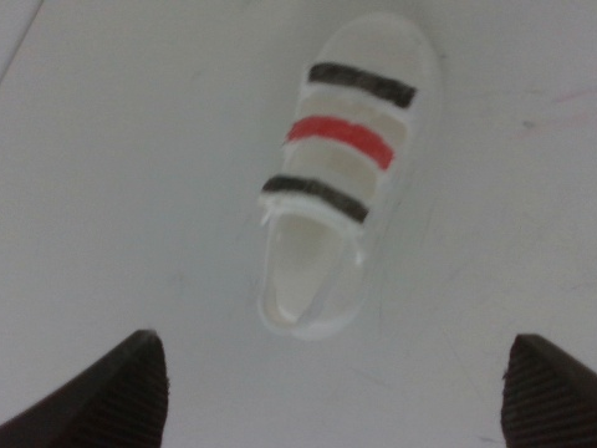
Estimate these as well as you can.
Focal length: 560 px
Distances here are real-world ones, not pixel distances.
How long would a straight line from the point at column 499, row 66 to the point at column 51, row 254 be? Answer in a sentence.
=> From the point at column 499, row 66 to the point at column 51, row 254 it is 232 mm.
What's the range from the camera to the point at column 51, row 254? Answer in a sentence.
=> The point at column 51, row 254 lies at roughly 293 mm from the camera.
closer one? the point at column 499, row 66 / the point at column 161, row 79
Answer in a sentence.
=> From the camera's viewpoint, the closer of the point at column 499, row 66 and the point at column 161, row 79 is the point at column 499, row 66.
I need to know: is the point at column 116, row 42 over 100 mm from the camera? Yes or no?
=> yes
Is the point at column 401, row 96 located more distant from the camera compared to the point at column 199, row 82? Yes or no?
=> no
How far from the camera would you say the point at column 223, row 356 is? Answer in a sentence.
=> Looking through the camera, the point at column 223, row 356 is about 265 mm away.
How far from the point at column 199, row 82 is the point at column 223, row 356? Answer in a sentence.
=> distance from the point at column 223, row 356 to the point at column 199, row 82 is roughly 128 mm
